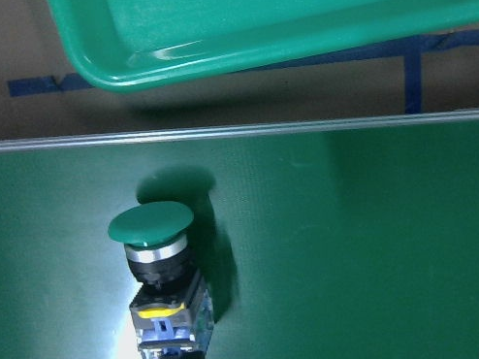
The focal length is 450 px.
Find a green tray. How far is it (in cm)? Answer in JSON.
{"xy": [142, 25], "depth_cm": 26.3}
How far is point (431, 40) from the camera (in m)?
0.265
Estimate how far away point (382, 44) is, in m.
0.266
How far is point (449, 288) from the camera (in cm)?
23.8
